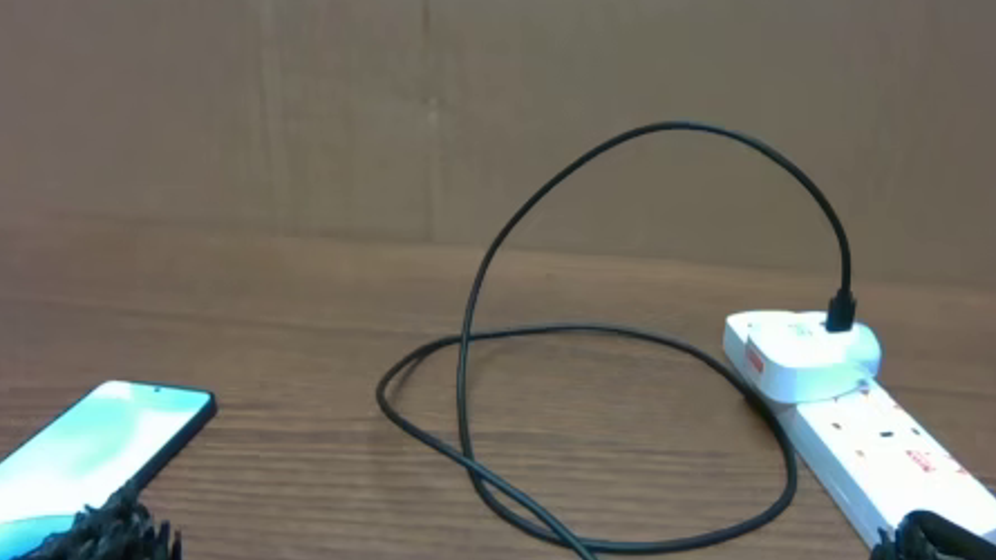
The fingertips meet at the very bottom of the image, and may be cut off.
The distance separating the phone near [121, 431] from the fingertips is 14.6 inches.
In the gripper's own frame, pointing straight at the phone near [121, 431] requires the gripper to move down.
